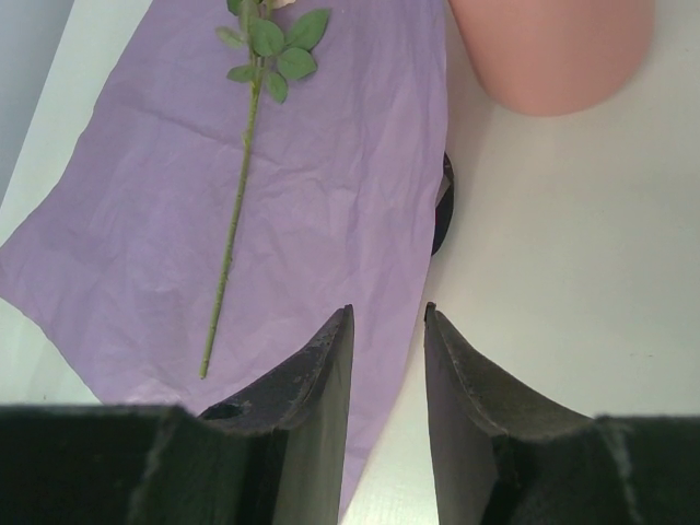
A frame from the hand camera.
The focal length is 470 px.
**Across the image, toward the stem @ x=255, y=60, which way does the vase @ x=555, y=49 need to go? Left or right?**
Left.

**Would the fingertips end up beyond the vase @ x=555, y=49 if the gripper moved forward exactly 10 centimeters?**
No.

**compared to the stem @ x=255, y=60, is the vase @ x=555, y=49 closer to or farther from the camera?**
Closer.

